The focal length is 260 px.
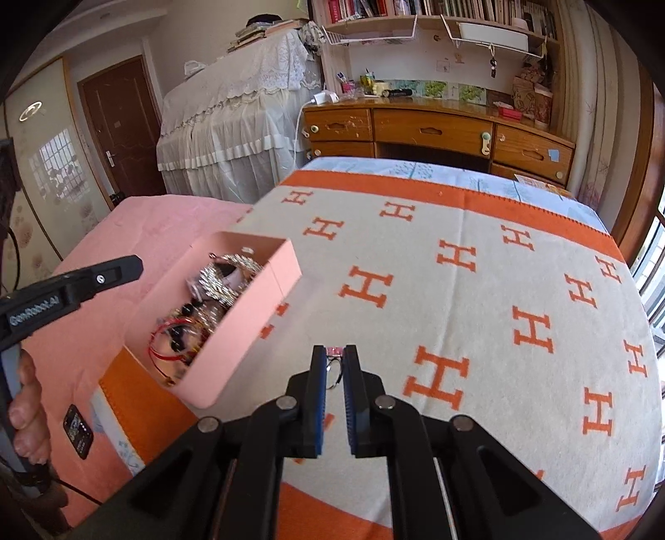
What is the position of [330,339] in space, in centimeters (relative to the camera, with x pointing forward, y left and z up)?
(21.7, 0.2, -4.6)

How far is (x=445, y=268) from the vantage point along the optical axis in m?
0.254

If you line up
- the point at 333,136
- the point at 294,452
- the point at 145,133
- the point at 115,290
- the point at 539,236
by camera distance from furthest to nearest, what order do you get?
the point at 145,133 → the point at 333,136 → the point at 115,290 → the point at 539,236 → the point at 294,452

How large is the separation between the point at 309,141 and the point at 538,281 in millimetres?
1186

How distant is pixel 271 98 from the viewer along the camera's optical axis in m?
0.990

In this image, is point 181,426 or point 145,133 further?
point 145,133

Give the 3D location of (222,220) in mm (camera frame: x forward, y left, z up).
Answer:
(685, 329, 196)

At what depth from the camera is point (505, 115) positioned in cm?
66.7

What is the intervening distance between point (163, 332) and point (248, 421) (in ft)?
0.772

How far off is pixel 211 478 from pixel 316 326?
0.182 m

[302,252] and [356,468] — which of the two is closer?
[356,468]

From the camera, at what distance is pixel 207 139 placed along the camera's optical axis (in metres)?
1.243

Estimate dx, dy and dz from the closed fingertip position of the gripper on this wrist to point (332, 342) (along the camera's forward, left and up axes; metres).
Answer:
(0.086, 0.002, -0.011)

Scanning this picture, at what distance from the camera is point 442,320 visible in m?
0.211

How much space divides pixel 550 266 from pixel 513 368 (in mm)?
165

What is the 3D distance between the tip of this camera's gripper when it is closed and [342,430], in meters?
0.074

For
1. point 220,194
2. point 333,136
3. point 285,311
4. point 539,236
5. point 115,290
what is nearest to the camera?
point 285,311

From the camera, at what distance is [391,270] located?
0.864 feet

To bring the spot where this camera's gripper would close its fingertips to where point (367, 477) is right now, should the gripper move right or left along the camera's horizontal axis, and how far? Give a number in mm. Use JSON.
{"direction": "right", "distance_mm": 22}

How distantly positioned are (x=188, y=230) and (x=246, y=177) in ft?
2.636

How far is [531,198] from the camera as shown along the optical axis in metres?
0.340

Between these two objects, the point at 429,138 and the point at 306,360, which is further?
the point at 429,138

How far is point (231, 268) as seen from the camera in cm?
25.6

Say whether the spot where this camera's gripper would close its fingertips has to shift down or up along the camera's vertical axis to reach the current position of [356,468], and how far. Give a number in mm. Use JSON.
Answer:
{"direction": "down", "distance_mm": 86}

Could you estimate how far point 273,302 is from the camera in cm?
24.3

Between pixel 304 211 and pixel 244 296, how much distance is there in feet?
0.702

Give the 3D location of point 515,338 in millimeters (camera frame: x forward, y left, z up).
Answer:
(182, -163, -47)
